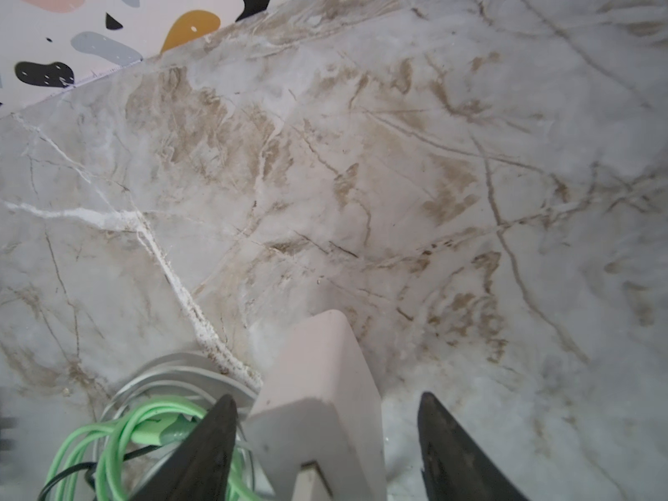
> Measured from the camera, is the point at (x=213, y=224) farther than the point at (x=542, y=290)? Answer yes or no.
Yes.
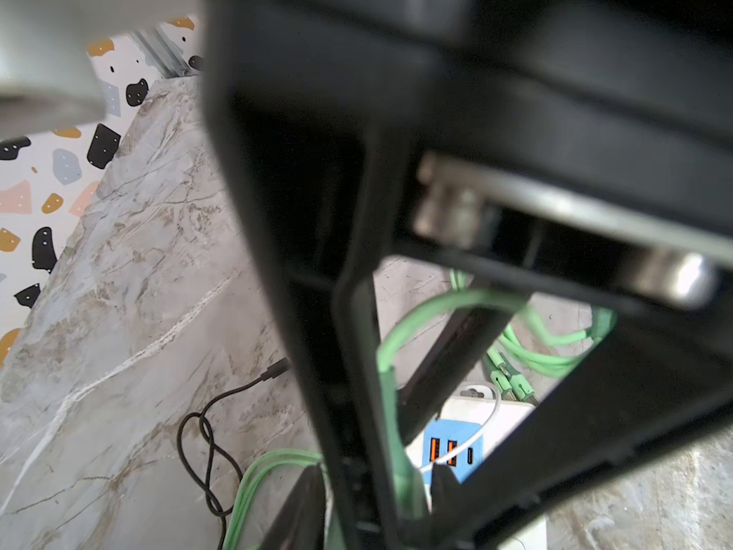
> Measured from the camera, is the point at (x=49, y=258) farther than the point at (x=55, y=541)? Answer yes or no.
Yes.
